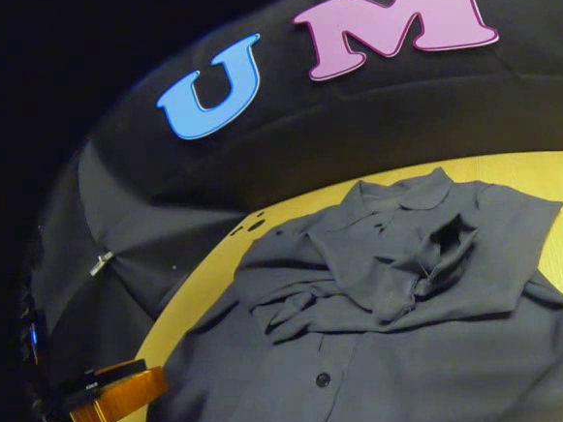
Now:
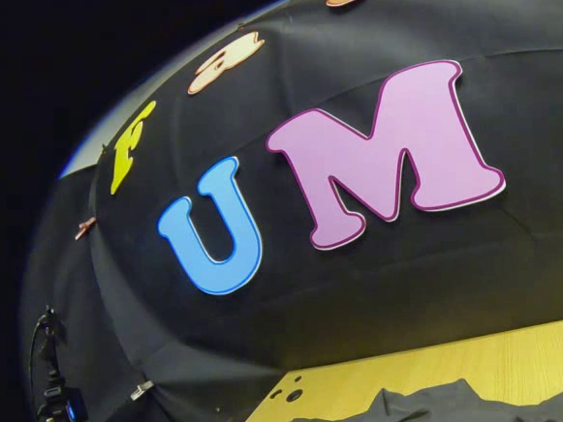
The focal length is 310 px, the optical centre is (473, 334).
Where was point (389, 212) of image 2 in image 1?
[390, 50]
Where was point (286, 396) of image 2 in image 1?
[247, 228]
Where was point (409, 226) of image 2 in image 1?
[405, 61]
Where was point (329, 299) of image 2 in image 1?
[313, 126]
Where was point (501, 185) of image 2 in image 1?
[495, 38]
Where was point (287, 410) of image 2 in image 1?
[246, 239]
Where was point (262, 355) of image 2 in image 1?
[227, 200]
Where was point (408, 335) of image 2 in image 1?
[382, 160]
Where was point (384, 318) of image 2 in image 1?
[362, 143]
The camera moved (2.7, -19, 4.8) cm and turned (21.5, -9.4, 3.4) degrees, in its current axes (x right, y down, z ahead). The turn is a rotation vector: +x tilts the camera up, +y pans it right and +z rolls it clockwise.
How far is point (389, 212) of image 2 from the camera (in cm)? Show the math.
In image 1: (390, 50)
Lens distortion: too large to triangulate
Estimated depth ≈ 46.1 cm
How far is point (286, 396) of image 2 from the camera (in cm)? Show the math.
In image 1: (247, 228)
Lens distortion: too large to triangulate
Estimated depth ≈ 69.4 cm
